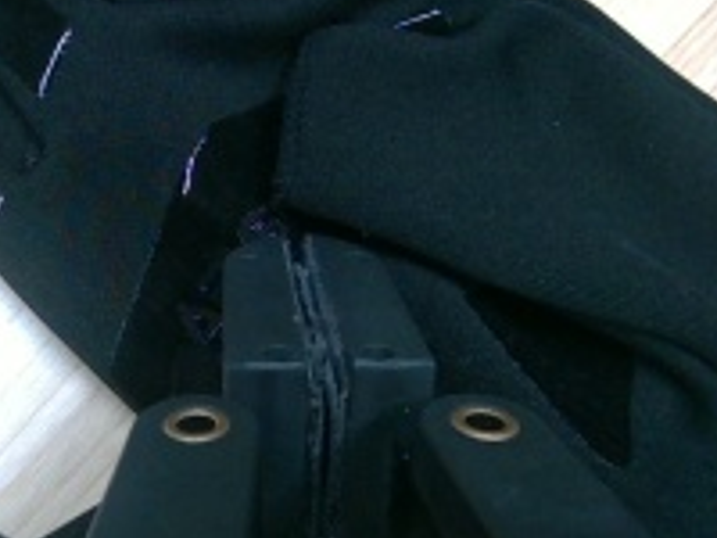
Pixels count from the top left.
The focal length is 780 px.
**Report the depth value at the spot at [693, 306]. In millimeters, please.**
roughly 116 mm

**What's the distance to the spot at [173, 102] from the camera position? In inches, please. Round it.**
roughly 4 in

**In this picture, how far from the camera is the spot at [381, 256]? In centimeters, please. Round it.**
roughly 11 cm

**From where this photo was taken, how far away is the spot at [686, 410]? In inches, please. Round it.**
roughly 4 in

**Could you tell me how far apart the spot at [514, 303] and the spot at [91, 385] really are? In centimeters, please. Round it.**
roughly 6 cm

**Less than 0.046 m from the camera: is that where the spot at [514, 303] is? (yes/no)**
no

